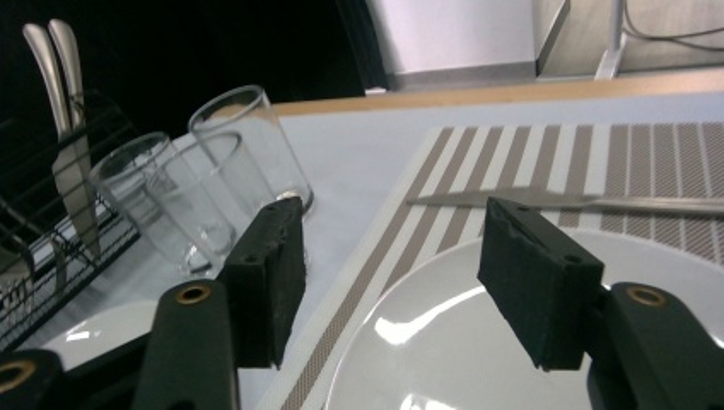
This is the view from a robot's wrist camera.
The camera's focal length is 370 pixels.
For this image, determine the depth of the point at (706, 152).

About 232 millimetres

Say which is nearer to the lens: the point at (422, 388) or the point at (250, 299).

The point at (250, 299)

Compare the plate at (477, 340) with the point at (465, 41): which one is closer to the camera?

The plate at (477, 340)

How far off is the point at (670, 28) from whoever took this picture?

About 1513 millimetres

depth from camera for the point at (217, 120)

About 291 millimetres

